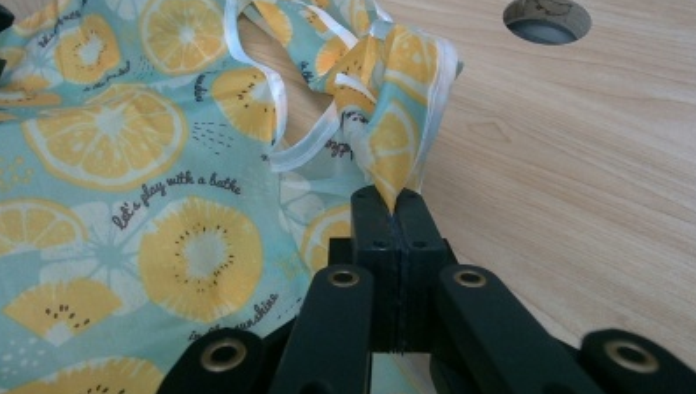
depth at pixel <581, 221>: 15.7 cm.
camera-to-pixel <640, 209> distance: 15.7 cm.
pixel <660, 156> camera depth: 16.9 cm.
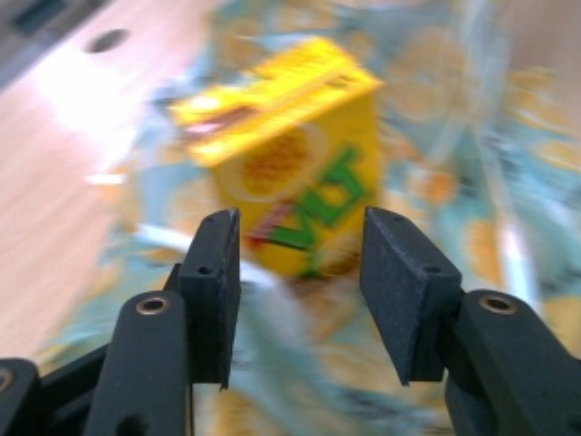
depth at pixel <365, 75>: 13.7 cm.
camera-to-pixel <276, 178> distance: 14.3 cm.
pixel <100, 189> camera depth: 29.7 cm.
